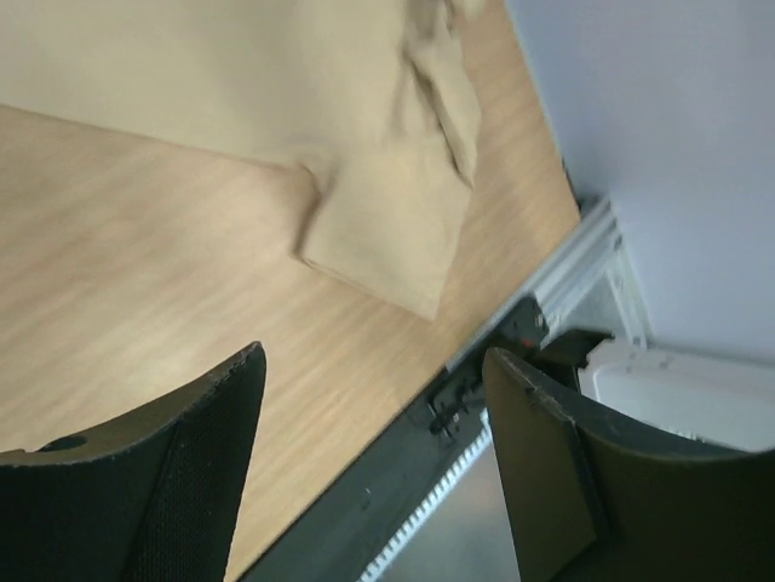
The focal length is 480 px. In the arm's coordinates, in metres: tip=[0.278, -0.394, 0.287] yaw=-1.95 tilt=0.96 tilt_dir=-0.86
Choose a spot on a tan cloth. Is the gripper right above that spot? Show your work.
Tan cloth: at (348, 90)
Where the gripper would land: (188, 296)
Error right in the image ≈ 0.144 m
Error up in the image ≈ 0.188 m
Image right, in the arm's axes = (cos(yaw), sin(yaw)) = (cos(-1.95), sin(-1.95)) = (-0.370, -0.929)
Image up, in the arm's axes = (-sin(yaw), cos(yaw)) = (0.929, -0.370)
Move = error right * image right + error up * image up = 0.144 * (-0.370, -0.929) + 0.188 * (0.929, -0.370) = (0.121, -0.203) m
Goal = tip + move = (0.278, -0.394) + (0.121, -0.203) = (0.399, -0.597) m
Length of the move = sqrt(0.121^2 + (-0.203)^2) = 0.236 m
Lined up (within 0.02 m)? 0.236 >= 0.02, so no
